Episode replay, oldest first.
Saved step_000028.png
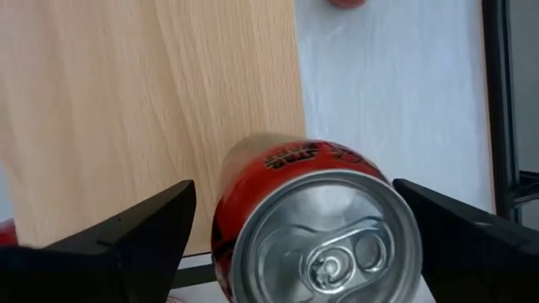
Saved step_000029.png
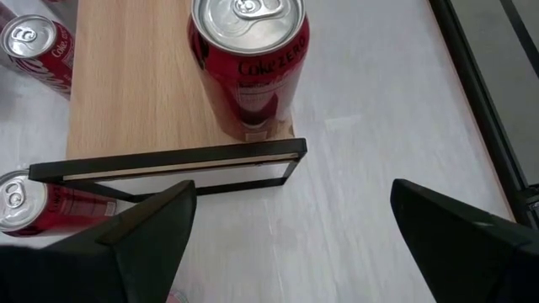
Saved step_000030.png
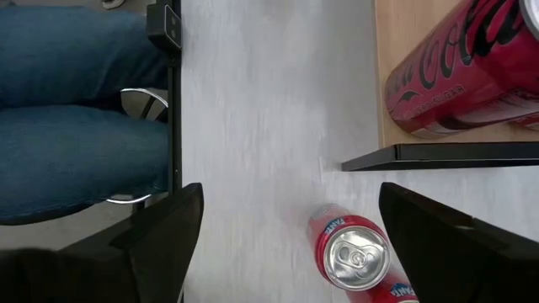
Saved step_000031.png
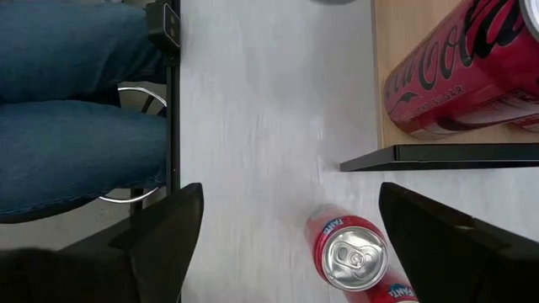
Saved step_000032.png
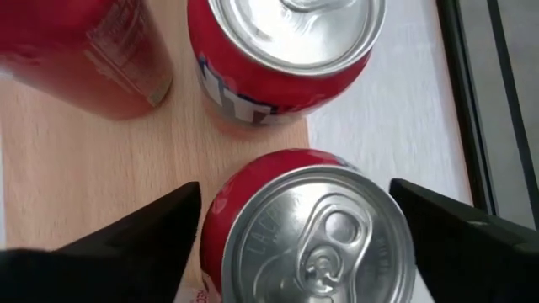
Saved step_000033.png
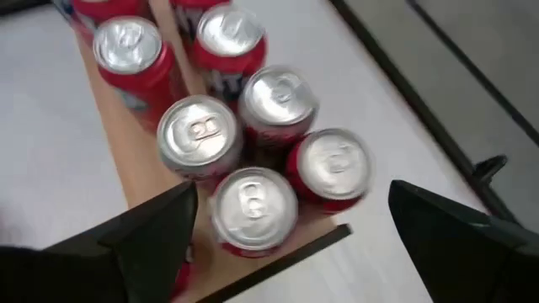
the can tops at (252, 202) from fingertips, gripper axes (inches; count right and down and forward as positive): -0.8, 1.5, 2.4
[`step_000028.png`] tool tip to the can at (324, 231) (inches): 1.3
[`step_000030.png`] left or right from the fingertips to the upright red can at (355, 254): right
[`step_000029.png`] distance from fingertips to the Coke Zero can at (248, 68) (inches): 2.6
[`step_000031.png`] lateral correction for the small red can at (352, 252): right
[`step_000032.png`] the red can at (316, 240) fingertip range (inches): 1.6
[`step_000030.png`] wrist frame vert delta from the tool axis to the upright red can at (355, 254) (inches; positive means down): 4.1
